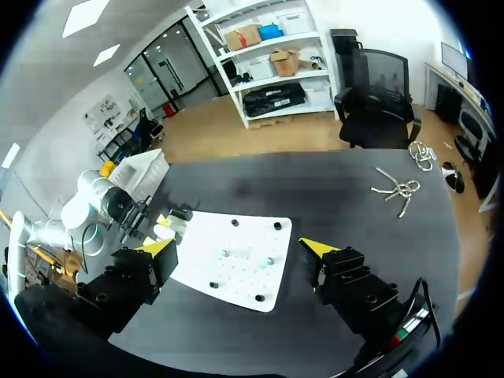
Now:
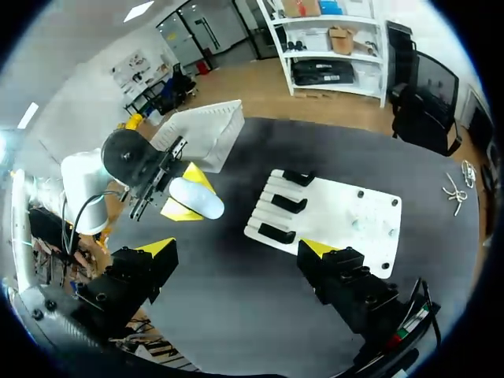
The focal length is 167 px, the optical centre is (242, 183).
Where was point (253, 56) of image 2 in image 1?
[215, 93]
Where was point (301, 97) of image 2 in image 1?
[255, 128]
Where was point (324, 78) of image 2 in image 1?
[275, 104]
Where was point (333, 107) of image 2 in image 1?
[286, 132]
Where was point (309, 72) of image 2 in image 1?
[259, 101]
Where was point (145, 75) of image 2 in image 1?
[115, 121]
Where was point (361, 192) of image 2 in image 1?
[236, 219]
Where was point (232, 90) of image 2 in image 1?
[194, 130]
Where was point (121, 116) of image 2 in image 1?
[95, 164]
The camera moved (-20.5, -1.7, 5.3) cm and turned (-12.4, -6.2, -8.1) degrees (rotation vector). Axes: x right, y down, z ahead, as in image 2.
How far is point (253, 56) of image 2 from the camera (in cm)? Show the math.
Same point in image 1: (215, 93)
Lens distortion: too large to triangulate
Depth by eye ≈ 303.8 cm
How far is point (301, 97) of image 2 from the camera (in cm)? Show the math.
Same point in image 1: (255, 128)
Lens distortion: too large to triangulate
Depth by eye ≈ 171.2 cm
